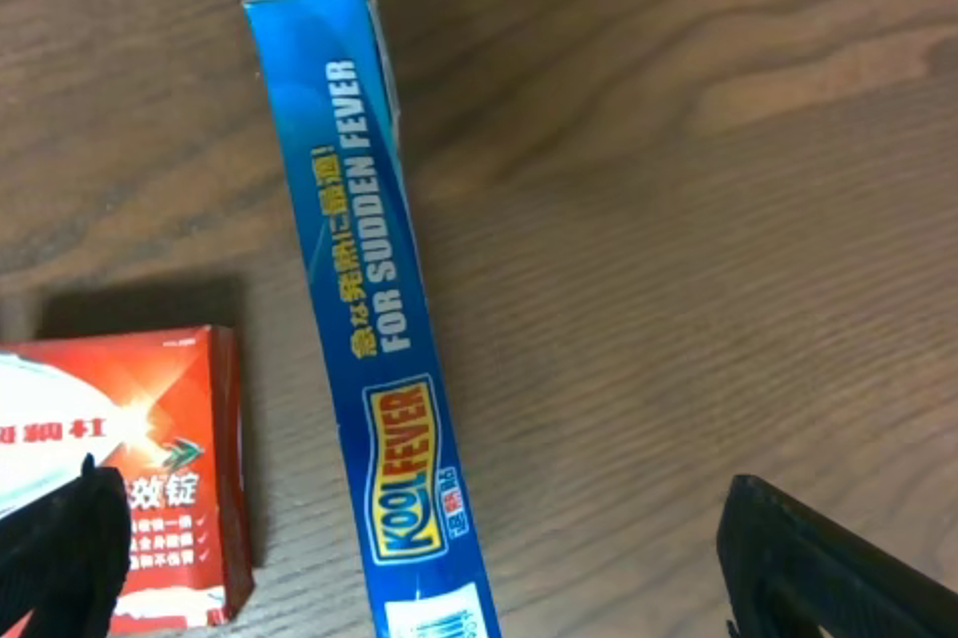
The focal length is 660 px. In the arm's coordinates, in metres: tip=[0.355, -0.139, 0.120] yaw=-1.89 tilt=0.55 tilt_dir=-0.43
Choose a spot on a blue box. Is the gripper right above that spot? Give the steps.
Blue box: pixel (329, 77)
Where the gripper would land: (412, 490)
Gap right in the image ≈ -0.017 m
Gap up in the image ≈ 0.080 m
Image right, in the arm's axes = (cos(yaw), sin(yaw)) = (cos(-1.89), sin(-1.89)) = (-0.314, -0.949)
Image up, in the arm's axes = (-sin(yaw), cos(yaw)) = (0.949, -0.314)
Move = gap right × image right + gap up × image up = -0.017 × (-0.314, -0.949) + 0.080 × (0.949, -0.314) = (0.081, -0.009) m
New position = tip + move = (0.355, -0.139) + (0.081, -0.009) = (0.436, -0.148) m
Distance to move = √(0.081² + (-0.009)²) = 0.081 m
Lined up (within 0.02 m)? 0.081 ≥ 0.02, so no
